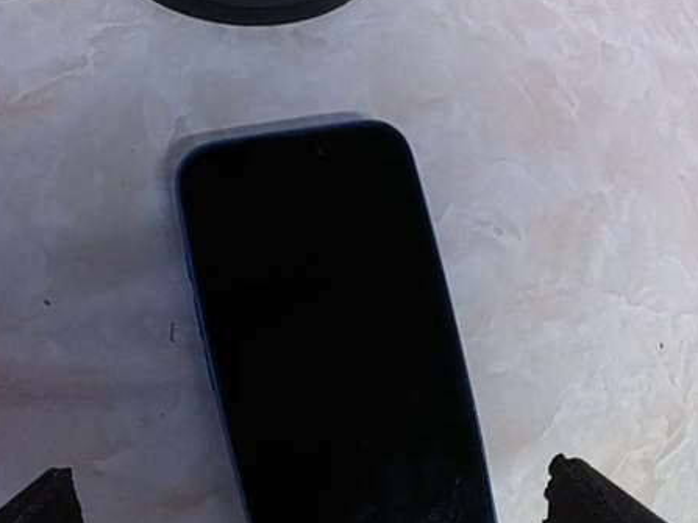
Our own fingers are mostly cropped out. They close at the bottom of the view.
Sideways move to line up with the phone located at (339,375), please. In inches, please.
right: 0.3 inches
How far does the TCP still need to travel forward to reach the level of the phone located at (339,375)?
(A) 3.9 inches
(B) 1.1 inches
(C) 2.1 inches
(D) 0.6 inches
(C) 2.1 inches
